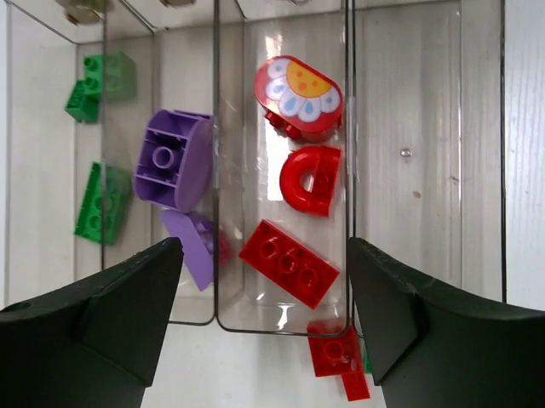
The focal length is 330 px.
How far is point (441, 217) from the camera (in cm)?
23.1
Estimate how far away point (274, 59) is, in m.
0.223
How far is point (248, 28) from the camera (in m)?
0.262
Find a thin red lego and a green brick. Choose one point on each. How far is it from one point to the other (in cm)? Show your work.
Thin red lego: pixel (273, 252), depth ~ 23.1 cm
Green brick: pixel (82, 108), depth ~ 27.1 cm
Gap across the image ~ 19.4 cm
Depth gap = 27.1 - 23.1 = 4.0 cm
Distance = sqrt(gap across the image**2 + depth gap**2) = sqrt(19.4**2 + 4.0**2) = 19.8 cm
